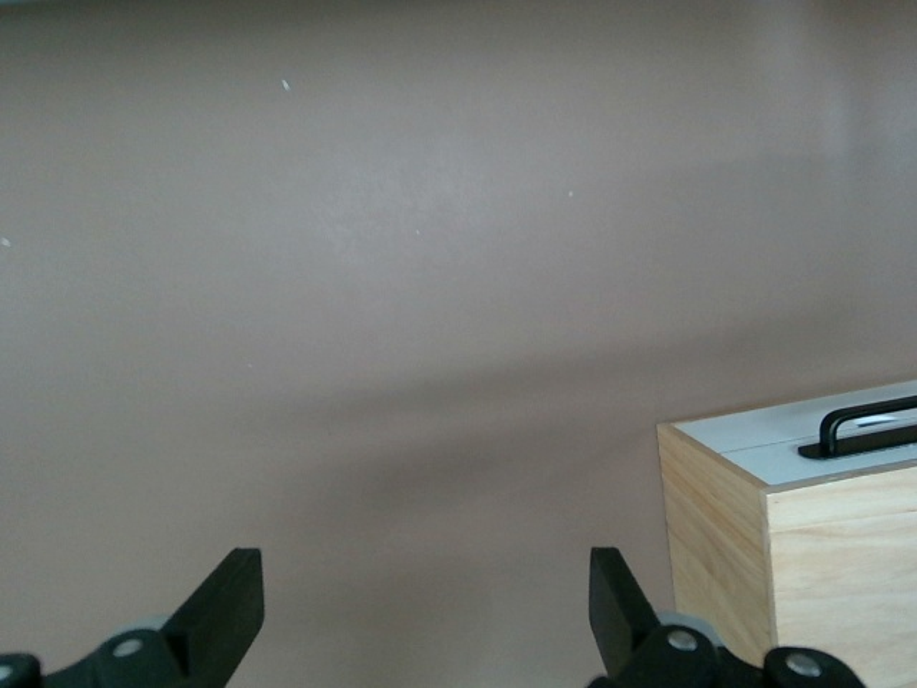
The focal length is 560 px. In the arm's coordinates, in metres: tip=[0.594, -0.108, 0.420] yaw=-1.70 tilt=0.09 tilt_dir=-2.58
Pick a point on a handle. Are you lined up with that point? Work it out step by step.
Handle: pixel (828, 447)
Where the gripper would land: (429, 346)
Gap right in the picture ~ 0.329 m
Gap up in the picture ~ -0.071 m
Picture right, in the arm's axes = (cos(yaw), sin(yaw)) = (cos(-1.70), sin(-1.70)) = (-0.129, -0.992)
Picture up, in the arm's axes = (-sin(yaw), cos(yaw)) = (0.992, -0.129)
Move = gap right * picture right + gap up * picture up = 0.329 * (-0.129, -0.992) + (-0.071) * (0.992, -0.129) = (-0.113, -0.317) m
New position = tip + move = (0.594, -0.108) + (-0.113, -0.317) = (0.481, -0.425) m
Distance to move = sqrt((-0.113)**2 + (-0.317)**2) = 0.337 m
Lined up (within 0.02 m)? 0.337 >= 0.02, so no
